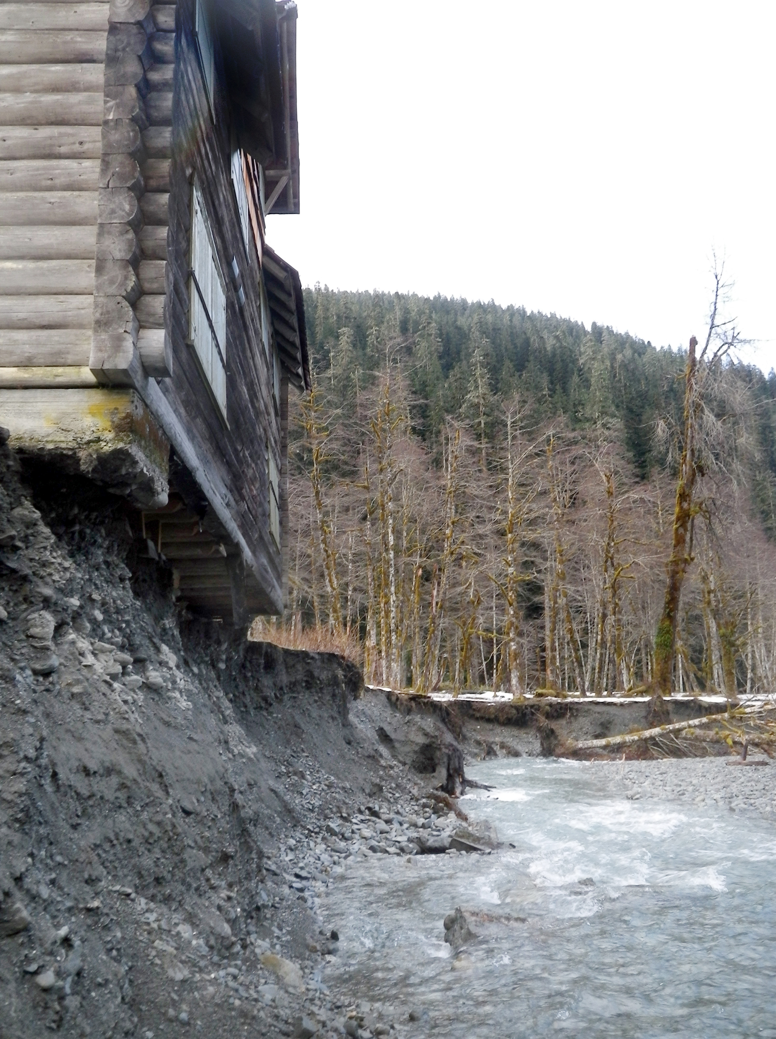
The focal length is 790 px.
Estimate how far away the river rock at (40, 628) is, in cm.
415.6
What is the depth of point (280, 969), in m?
4.730
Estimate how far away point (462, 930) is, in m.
5.809
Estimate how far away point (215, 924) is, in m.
4.535
